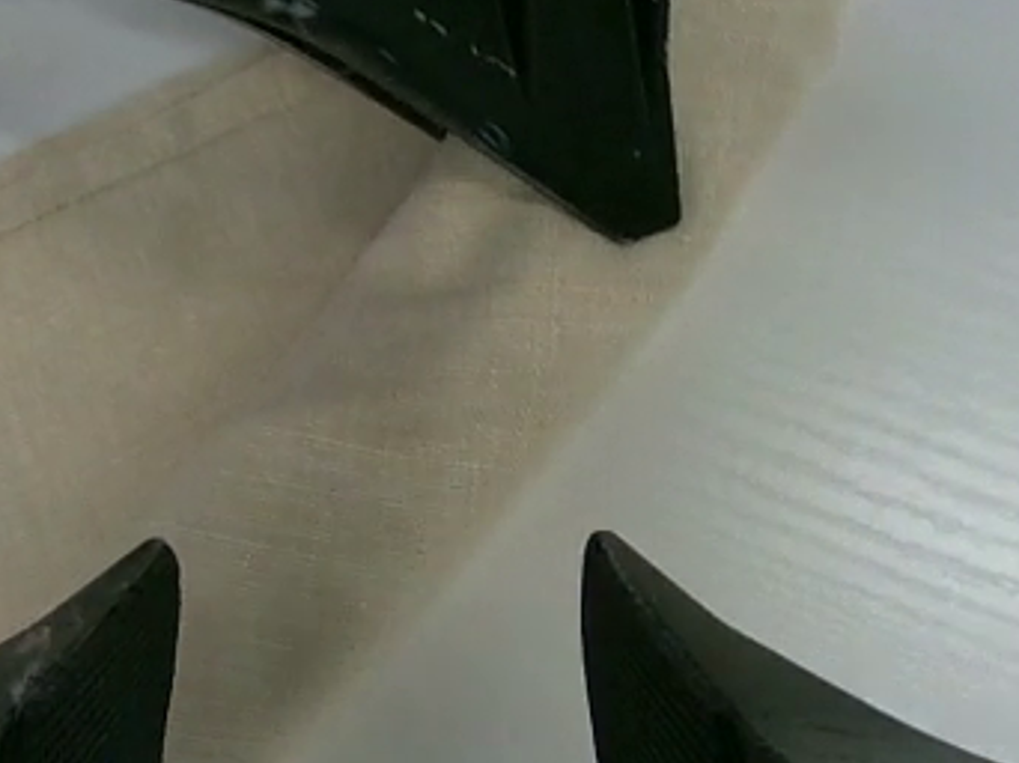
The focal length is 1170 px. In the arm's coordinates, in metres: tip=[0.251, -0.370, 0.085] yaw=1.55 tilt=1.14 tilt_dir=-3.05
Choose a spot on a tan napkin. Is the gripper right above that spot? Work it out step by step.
Tan napkin: pixel (159, 368)
Spot straight below the gripper: (466, 606)
Gap right in the picture ≈ -0.061 m
Gap up in the picture ≈ 0.050 m
Picture right, in the arm's axes = (cos(yaw), sin(yaw)) = (cos(1.55), sin(1.55)) = (0.021, 1.000)
Picture up, in the arm's axes = (-sin(yaw), cos(yaw)) = (-1.000, 0.021)
Move = gap right * picture right + gap up * picture up = -0.061 * (0.021, 1.000) + 0.050 * (-1.000, 0.021) = (-0.051, -0.060) m
New position = tip + move = (0.251, -0.370) + (-0.051, -0.060) = (0.200, -0.430) m
Distance to move = sqrt((-0.051)^2 + (-0.060)^2) = 0.079 m
Lined up (within 0.02 m)? 0.079 >= 0.02, so no
